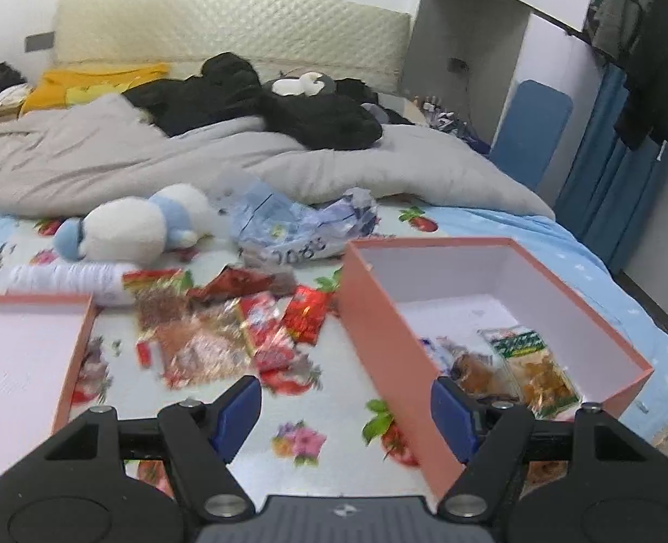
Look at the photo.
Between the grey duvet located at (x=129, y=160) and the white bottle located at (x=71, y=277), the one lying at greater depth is the grey duvet.
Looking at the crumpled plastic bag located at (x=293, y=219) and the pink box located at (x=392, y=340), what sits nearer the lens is the pink box.
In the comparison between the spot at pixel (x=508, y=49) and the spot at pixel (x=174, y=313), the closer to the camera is the spot at pixel (x=174, y=313).
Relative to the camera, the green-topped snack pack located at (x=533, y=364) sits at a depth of 17.9 in.
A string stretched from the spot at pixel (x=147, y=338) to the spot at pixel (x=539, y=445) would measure 19.3 in.
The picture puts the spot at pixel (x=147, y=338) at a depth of 18.9 in.
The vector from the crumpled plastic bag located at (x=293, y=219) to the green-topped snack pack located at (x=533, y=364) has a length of 18.2 in.
